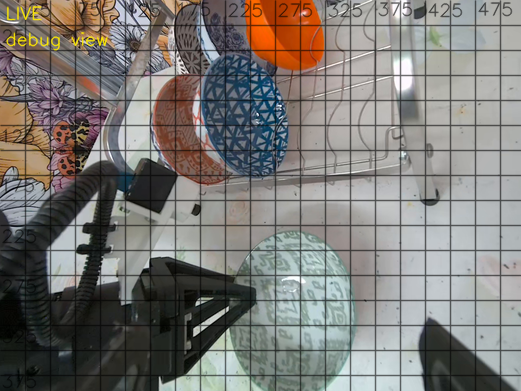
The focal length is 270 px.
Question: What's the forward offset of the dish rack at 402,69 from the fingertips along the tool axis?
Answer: 10.1cm.

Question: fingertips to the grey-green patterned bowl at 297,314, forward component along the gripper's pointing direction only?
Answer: 12.0cm.

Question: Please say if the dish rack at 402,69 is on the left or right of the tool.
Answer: Right.

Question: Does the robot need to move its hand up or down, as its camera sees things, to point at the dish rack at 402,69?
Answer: Up.

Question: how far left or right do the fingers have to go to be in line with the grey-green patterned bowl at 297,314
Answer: 1.6cm to the right.

